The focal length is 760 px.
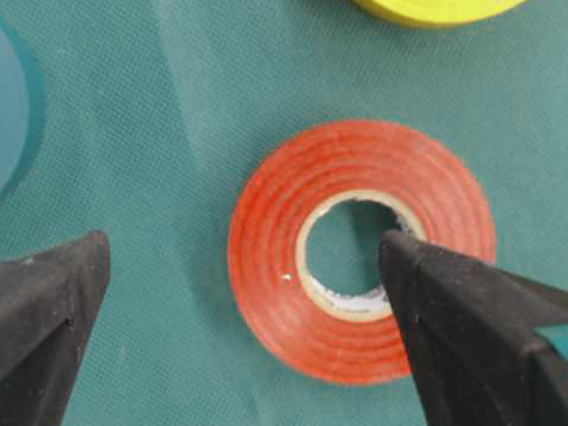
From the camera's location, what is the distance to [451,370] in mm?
136

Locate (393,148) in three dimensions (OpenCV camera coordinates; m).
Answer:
(0.030, -0.017, 0.209)

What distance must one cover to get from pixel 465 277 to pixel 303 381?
11.4cm

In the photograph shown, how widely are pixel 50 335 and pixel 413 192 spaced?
0.368ft

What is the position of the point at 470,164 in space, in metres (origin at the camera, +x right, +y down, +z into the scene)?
(0.056, -0.014, 0.229)

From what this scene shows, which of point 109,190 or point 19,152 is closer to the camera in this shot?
point 19,152

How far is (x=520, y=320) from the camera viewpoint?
108 mm

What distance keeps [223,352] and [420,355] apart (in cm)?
9.6

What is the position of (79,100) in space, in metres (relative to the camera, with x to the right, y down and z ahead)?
(-0.060, -0.033, 0.220)

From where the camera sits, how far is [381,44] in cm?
22.4

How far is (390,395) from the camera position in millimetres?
235

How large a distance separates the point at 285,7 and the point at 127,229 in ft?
0.263

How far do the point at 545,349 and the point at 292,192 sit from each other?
0.117 meters

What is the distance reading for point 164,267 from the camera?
0.227 m

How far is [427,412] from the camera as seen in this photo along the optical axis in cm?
14.5

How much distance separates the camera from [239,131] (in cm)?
22.4

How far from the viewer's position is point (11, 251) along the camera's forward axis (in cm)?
22.3

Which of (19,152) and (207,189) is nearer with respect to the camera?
(19,152)

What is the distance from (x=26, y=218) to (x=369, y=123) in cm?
10.4

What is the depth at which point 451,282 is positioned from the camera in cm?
12.8
